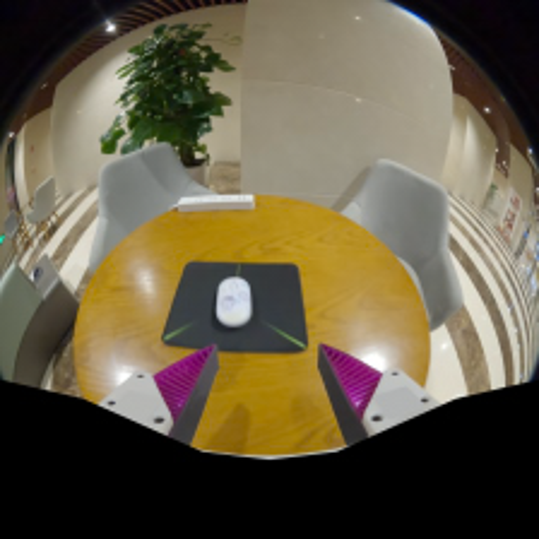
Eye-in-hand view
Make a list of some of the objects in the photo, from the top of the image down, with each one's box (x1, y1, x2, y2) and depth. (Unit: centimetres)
- gray chair: [89, 142, 212, 272], 94.3 cm
- gray chair: [342, 159, 464, 330], 93.8 cm
- white power strip: [176, 195, 255, 212], 59.6 cm
- black mouse pad: [161, 262, 308, 351], 35.3 cm
- white computer mouse: [217, 277, 253, 327], 34.4 cm

